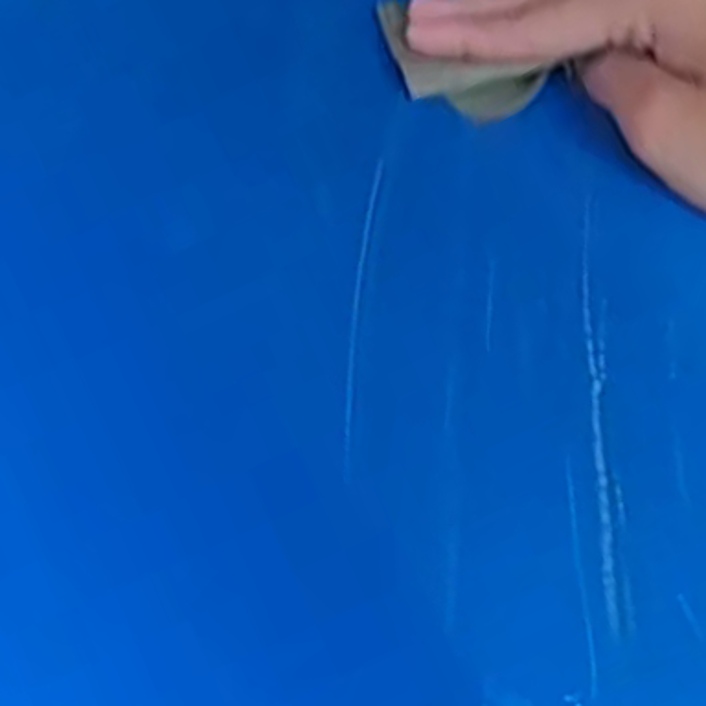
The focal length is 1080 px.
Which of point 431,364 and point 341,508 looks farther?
point 431,364

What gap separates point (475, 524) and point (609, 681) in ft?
0.15

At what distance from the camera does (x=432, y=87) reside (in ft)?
1.13

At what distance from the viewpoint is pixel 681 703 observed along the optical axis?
241mm

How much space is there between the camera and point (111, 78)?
0.36m

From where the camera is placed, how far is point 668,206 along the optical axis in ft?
1.04

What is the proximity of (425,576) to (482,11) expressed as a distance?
0.624 feet

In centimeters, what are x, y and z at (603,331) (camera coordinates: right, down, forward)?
(6.5, -0.5, 28.9)

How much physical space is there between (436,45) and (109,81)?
0.11 m

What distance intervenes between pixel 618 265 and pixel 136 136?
0.15 metres

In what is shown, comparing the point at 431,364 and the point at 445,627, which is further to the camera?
the point at 431,364

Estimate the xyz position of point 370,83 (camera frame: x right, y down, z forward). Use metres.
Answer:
(0.005, -0.084, 0.348)

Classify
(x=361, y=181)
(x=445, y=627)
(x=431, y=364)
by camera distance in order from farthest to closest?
(x=361, y=181) → (x=431, y=364) → (x=445, y=627)

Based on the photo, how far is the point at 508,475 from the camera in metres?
0.26

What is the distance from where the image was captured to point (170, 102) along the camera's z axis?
1.149ft

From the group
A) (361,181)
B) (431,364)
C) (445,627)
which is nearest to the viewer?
(445,627)

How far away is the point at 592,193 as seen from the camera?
1.048 feet

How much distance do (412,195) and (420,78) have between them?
0.182 ft

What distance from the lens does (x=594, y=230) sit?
310 millimetres

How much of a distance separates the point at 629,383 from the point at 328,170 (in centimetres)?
10.7

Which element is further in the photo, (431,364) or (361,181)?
(361,181)

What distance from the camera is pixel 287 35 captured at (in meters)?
0.37

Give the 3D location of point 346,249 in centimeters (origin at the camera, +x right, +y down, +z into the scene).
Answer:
(-0.2, -2.8, 29.7)
